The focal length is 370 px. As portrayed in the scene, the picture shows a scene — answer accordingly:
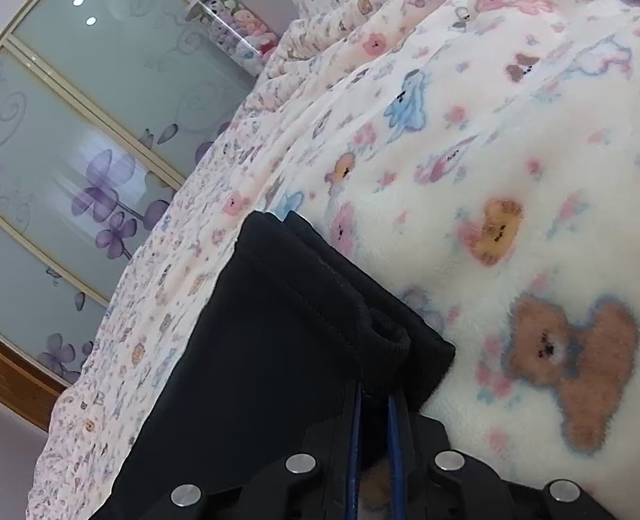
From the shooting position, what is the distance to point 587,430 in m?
0.06

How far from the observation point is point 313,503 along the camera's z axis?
65mm

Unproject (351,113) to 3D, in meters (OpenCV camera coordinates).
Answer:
(0.020, -0.104, 0.250)

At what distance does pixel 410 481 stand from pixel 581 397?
0.151 feet

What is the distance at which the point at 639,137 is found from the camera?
2.99 inches

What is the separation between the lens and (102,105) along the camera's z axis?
1750mm

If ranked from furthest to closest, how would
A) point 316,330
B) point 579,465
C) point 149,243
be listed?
1. point 149,243
2. point 316,330
3. point 579,465

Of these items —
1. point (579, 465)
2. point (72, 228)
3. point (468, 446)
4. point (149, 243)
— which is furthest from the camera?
point (72, 228)

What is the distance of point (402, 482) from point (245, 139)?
2.644ft

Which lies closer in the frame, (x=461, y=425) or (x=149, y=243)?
(x=461, y=425)

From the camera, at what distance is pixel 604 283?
0.237 ft

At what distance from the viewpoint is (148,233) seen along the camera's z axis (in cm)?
204.1

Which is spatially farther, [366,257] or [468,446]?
[366,257]

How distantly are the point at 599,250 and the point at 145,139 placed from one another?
7.338ft

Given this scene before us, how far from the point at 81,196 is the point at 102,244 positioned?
32.0cm

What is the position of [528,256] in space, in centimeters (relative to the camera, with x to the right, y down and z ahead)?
(6.0, -0.2, 9.5)

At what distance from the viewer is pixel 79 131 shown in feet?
5.71

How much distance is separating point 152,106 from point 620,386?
2.28m

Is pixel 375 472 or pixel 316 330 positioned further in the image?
pixel 316 330

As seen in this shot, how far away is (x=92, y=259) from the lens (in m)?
1.95

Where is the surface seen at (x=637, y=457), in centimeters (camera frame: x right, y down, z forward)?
(6.6, 4.1, 4.9)

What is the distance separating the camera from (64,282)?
1918mm

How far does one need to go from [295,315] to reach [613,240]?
0.389 ft
